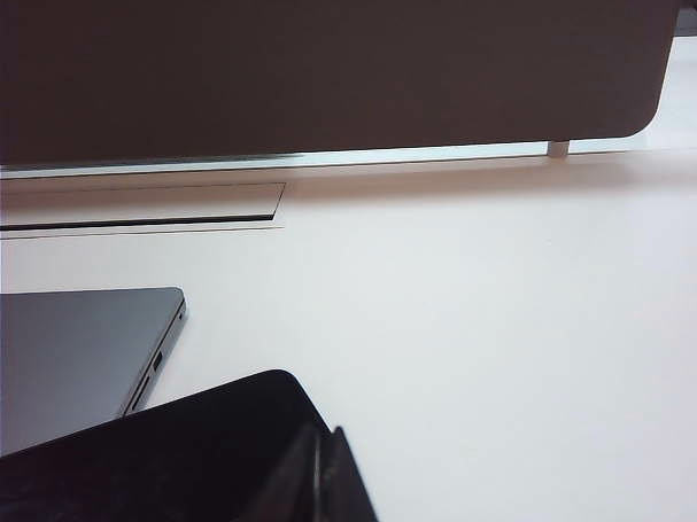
gripper pushed 27 cm where it points... still short of the laptop lid at pixel <83, 352>? Return JSON.
=> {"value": false}
If I wanted my jaws lined up with the laptop lid at pixel <83, 352>, how far would I slide sideways (cm)? Return JSON. Use signs: + is right.
=> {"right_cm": -17.5}
